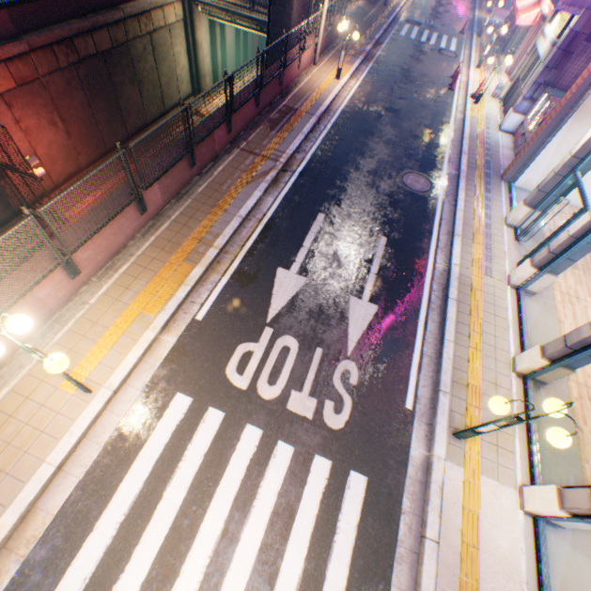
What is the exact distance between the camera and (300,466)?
18.6 ft

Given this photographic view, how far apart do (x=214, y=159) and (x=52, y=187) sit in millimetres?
12075

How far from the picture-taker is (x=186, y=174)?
9008 millimetres

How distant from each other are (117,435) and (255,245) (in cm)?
550

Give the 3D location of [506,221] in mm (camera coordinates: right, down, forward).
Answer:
(7278, -2555, 10421)

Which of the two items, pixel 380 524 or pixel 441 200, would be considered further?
pixel 441 200

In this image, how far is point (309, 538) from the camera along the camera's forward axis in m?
5.10

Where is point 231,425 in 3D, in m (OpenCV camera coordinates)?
(-1.26, 2.56, 5.91)

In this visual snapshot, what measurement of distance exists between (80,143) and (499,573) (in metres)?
23.4

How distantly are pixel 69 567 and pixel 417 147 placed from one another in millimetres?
16203

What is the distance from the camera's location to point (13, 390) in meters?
5.51

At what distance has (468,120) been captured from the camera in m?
14.9

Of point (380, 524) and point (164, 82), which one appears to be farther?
point (164, 82)

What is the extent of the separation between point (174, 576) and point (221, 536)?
809mm

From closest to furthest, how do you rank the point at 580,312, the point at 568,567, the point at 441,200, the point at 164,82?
the point at 568,567 → the point at 580,312 → the point at 441,200 → the point at 164,82

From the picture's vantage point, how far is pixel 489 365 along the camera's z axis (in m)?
7.28

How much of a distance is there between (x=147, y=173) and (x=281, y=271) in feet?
14.2

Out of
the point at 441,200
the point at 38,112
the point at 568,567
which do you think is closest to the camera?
the point at 568,567

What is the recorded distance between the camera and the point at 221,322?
711 cm

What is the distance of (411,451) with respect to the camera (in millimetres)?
6109

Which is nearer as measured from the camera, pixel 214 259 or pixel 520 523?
pixel 520 523

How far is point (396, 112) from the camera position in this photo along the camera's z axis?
1479 centimetres

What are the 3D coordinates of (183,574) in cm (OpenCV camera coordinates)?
(-173, 433, 463)
